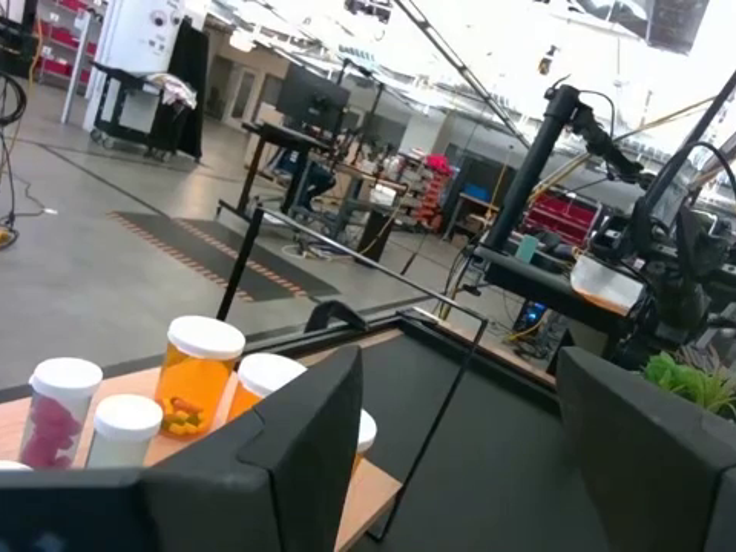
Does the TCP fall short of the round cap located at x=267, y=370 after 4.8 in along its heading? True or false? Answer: True
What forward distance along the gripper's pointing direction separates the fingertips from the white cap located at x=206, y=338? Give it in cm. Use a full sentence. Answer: The gripper's remaining advance to be level with the white cap located at x=206, y=338 is 21.4 cm.
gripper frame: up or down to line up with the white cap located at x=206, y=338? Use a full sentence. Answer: To aim directly at the white cap located at x=206, y=338, the end effector must shift, in its own frame, down.
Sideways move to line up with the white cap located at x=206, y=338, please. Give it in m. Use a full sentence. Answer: To be in line with the white cap located at x=206, y=338, the fingertips should slide 0.158 m to the left.
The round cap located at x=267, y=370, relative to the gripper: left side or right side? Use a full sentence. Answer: The lateral correction needed for the round cap located at x=267, y=370 is to the left.
